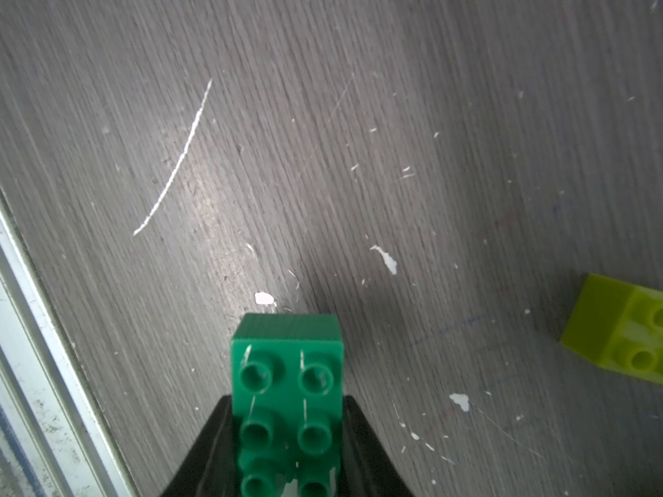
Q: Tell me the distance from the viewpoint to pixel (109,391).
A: About 0.142 m.
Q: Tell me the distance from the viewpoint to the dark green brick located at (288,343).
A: About 0.076 m.
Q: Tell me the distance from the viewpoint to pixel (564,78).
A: About 0.122 m.
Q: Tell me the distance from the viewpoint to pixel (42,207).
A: About 0.126 m.
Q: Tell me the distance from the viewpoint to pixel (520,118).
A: About 0.124 m.
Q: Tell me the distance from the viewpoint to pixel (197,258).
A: About 0.131 m.
